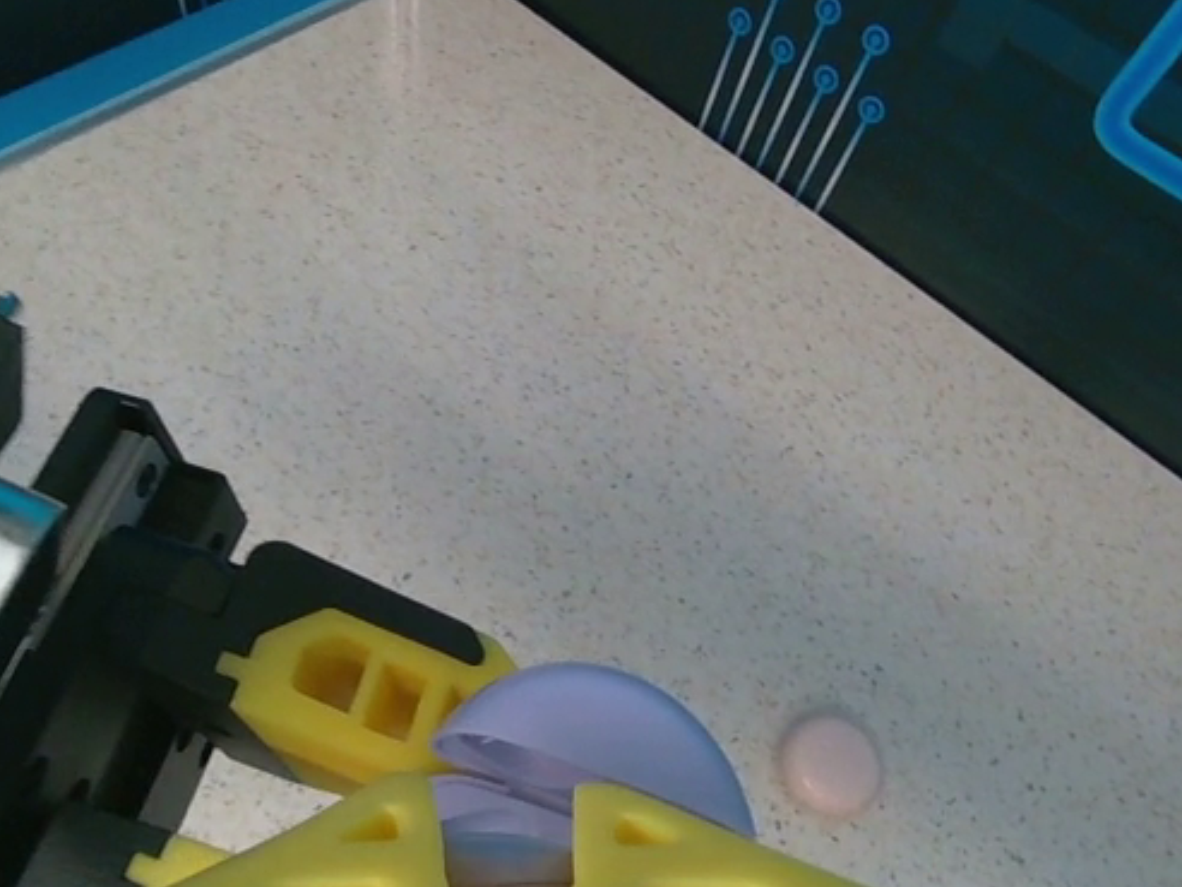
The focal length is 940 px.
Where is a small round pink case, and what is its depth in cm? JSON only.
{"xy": [832, 763], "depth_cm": 45.3}
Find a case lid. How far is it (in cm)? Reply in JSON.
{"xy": [604, 734], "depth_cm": 12.2}
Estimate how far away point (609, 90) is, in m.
0.718
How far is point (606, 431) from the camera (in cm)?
56.0
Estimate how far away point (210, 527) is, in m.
0.170
